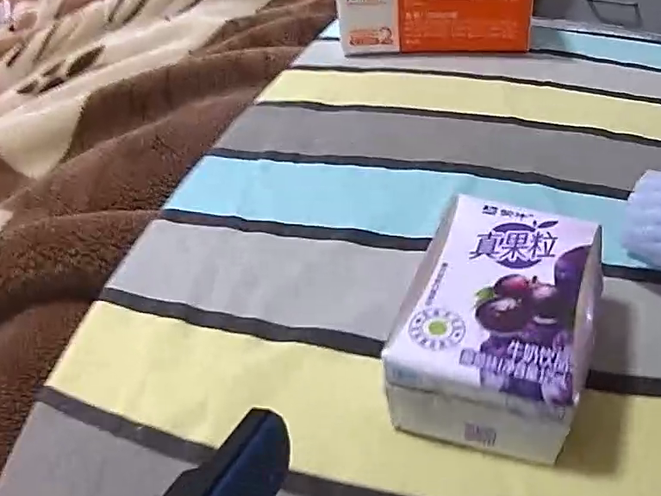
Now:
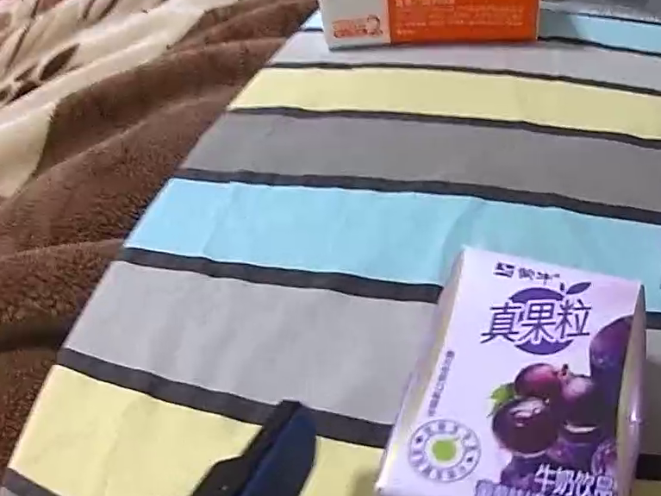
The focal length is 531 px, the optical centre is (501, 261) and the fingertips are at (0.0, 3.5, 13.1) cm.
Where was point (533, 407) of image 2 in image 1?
[508, 304]
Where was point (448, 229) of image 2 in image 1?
[446, 199]
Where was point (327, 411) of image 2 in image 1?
[342, 331]
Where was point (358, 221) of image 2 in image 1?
[370, 190]
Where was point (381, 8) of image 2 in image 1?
[392, 20]
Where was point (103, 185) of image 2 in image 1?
[136, 165]
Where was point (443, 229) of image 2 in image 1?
[442, 200]
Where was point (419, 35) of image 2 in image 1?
[425, 45]
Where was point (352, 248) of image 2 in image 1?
[365, 210]
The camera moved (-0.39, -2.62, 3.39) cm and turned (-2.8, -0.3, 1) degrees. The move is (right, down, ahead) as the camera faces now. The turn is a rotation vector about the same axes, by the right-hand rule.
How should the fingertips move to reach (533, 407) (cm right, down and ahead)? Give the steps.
Match in image 1: (508, 304)
Lens distortion: small
With the camera's turn undone = (508, 304) rotated by (2.8, 0.3, -1) degrees = (511, 278)
Parallax in y = 278 - 407 = -129 px
Pixels from centre = 278 - 261 = 17 px
Depth = (focal length × move down - pixels from centre × move ahead) / parallax = (531 × (-2.62) - 17 × 3.39) / (-129) = (-1391.22 - 57.63) / (-129) = -1448.85 / (-129) = 11.2 cm
Right of the camera = (x - centre x) × depth / focal length = (533 - 501) × 11.2 / 531 = 0.7 cm
Down from the camera = (y - centre y) × depth / focal length = (407 - 261) × 11.2 / 531 = 3.1 cm
From the fingertips = (right, down, depth) - fingertips = (0.7, 3.1, 11.2) - (0.0, 3.5, 13.1) = (0.7, -0.4, -1.9) cm
Between the fingers? yes
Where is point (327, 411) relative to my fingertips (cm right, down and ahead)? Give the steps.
Match in image 1: (342, 331)
Lens distortion: large, but it mostly cancels out here
With the camera's turn undone = (342, 331) rotated by (2.8, 0.3, -1) degrees = (347, 307)
Parallax in y = 307 - 411 = -104 px
Pixels from centre = 307 - 261 = 46 px
Depth = (focal length × move down - pixels from centre × move ahead) / parallax = (531 × (-2.62) - 46 × 3.39) / (-104) = (-1391.22 - 155.94) / (-104) = -1547.16 / (-104) = 14.9 cm
Right of the camera ≈ -5.2 cm
Down from the camera ≈ 4.5 cm
From the fingertips = (right, down, depth) - fingertips = (-5.2, 4.5, 14.9) - (0.0, 3.5, 13.1) = (-5.2, 1.0, 1.8) cm
Between the fingers? no
